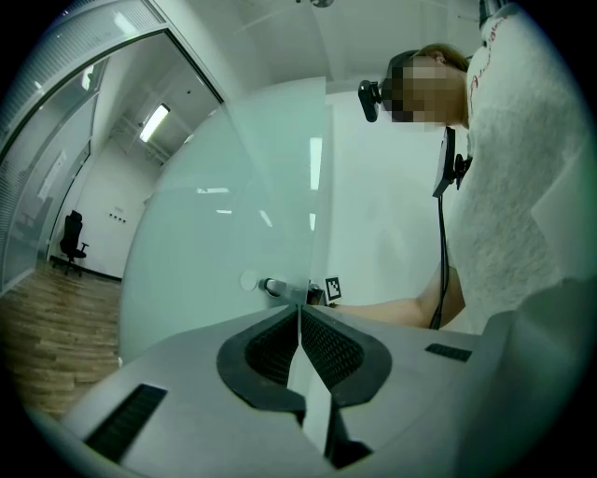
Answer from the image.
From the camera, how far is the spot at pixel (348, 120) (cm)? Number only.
67.6

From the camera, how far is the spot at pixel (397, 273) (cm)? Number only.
40.2

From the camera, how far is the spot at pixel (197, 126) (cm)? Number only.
67.9

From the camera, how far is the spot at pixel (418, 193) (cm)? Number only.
44.6

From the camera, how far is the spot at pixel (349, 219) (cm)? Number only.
50.0

